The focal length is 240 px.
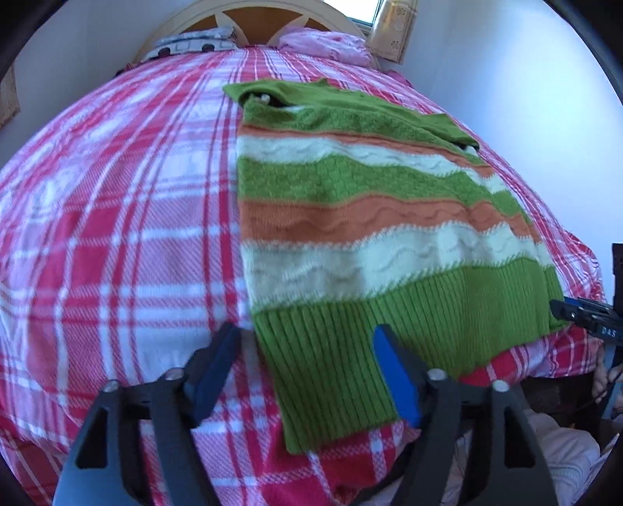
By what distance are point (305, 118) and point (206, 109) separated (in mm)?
149

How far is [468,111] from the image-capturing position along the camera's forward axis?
4.262 feet

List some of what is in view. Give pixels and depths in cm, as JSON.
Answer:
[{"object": "red plaid bedspread", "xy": [117, 234], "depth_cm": 12.5}, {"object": "striped sweater", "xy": [351, 218], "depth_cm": 16.5}]

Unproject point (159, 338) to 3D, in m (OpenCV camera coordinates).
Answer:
(-0.075, 0.038, 0.104)

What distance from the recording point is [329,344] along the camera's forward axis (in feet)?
0.40

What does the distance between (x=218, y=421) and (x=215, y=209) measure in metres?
0.13

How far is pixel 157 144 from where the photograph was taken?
0.633 ft

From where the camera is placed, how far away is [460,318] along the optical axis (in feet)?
0.45

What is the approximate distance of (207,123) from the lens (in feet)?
0.76

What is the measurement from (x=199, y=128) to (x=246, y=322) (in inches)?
9.09

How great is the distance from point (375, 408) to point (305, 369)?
0.05m

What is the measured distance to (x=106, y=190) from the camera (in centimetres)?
14.4

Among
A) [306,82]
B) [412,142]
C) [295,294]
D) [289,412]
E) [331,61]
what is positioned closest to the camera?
[289,412]

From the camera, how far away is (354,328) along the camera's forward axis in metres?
0.13

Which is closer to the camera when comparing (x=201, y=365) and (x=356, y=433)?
(x=201, y=365)

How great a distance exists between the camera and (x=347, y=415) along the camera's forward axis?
110 millimetres

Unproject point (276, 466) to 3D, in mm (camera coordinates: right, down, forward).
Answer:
(-14, 105, 91)

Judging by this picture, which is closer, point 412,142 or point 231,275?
point 231,275
